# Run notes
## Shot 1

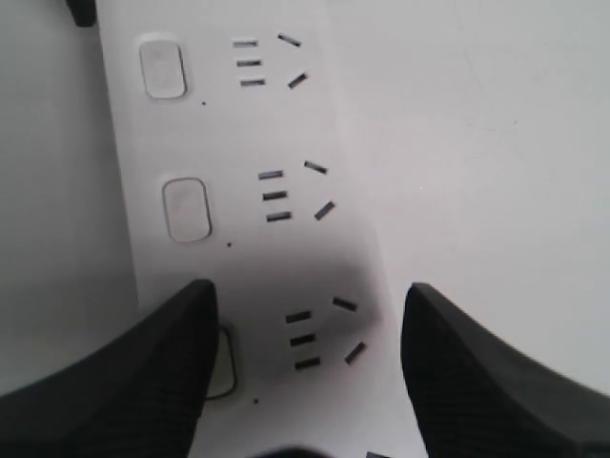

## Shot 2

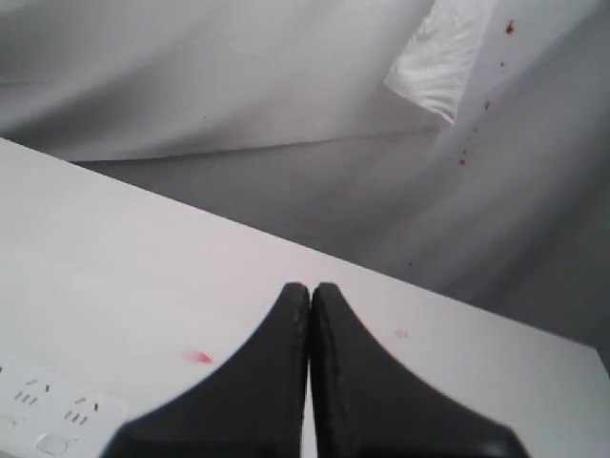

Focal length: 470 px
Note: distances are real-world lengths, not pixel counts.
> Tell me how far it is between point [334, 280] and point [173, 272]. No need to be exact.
8 in
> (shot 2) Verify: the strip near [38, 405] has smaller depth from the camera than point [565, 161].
Yes
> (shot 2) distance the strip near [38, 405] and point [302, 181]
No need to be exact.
27 in
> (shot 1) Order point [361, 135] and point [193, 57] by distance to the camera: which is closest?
Point [193, 57]
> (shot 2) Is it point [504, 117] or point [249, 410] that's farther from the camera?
Point [504, 117]
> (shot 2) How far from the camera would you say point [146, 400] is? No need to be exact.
16 in
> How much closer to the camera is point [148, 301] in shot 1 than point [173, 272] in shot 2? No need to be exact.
18 in
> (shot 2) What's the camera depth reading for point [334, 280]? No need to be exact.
25 in
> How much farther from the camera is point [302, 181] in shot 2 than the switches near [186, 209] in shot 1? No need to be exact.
34 in
